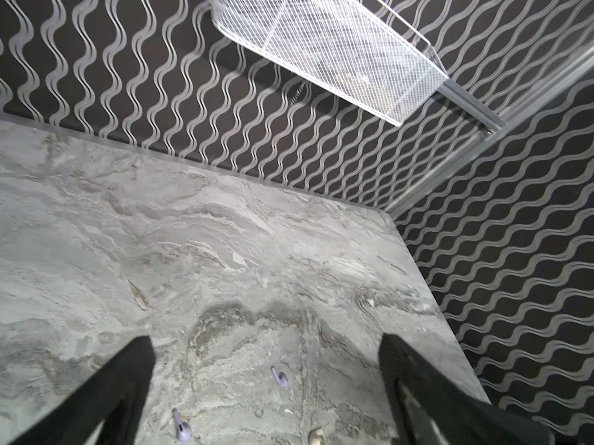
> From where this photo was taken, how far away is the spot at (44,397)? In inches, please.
10.1
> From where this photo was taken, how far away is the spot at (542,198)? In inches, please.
28.0
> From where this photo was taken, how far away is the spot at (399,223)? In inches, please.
40.4
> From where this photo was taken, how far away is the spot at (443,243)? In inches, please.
34.9
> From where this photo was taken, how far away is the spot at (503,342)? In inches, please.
29.0
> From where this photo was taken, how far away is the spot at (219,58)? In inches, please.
17.5
